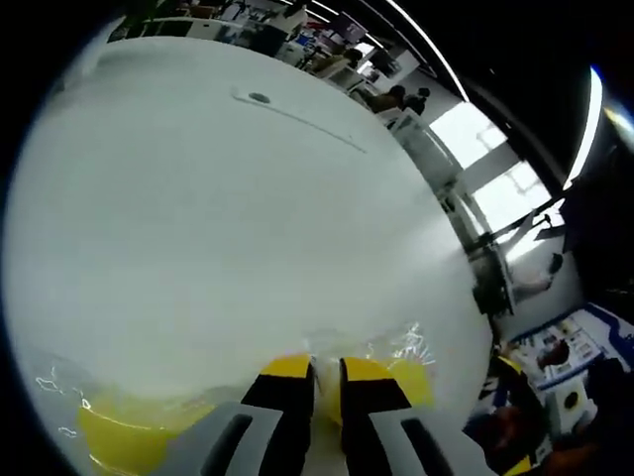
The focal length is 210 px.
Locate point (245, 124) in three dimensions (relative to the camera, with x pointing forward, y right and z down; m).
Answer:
(0.206, -0.103, -0.166)

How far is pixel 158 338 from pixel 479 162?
5.330 m

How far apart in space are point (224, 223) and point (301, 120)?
0.269 metres

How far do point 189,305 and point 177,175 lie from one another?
0.106 m

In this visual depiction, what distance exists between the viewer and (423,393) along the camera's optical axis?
0.123 m

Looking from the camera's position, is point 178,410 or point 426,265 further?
point 426,265

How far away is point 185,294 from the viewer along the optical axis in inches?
4.00

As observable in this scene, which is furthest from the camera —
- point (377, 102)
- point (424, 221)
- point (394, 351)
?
point (377, 102)

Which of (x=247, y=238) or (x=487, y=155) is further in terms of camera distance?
(x=487, y=155)

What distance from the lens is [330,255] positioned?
0.192m

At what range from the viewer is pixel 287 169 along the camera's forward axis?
21.3cm

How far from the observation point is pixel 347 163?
1.042 feet

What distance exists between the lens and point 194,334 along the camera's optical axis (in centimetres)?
9.5

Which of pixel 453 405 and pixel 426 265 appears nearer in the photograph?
pixel 453 405

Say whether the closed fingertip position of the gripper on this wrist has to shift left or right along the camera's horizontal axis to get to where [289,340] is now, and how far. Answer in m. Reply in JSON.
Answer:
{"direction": "left", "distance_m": 0.023}

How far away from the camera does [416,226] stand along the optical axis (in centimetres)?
38.0

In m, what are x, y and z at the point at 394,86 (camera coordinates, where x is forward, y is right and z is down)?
(2.092, 0.936, -2.414)

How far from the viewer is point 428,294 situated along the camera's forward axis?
286 millimetres

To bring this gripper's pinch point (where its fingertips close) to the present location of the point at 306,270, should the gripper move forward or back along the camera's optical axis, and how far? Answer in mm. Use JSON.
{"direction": "forward", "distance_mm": 43}

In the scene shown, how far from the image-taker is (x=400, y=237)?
306 mm

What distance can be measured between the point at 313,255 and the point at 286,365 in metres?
0.102

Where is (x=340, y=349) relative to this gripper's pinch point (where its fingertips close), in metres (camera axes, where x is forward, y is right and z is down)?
(0.027, 0.012, 0.019)

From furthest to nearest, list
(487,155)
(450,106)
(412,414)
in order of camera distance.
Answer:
(450,106)
(487,155)
(412,414)

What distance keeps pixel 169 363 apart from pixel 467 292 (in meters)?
0.570

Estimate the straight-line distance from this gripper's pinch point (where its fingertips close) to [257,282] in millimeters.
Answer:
58

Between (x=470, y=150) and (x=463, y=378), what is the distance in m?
5.232

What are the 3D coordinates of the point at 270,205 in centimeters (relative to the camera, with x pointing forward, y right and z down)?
(17.5, -5.0, -4.6)
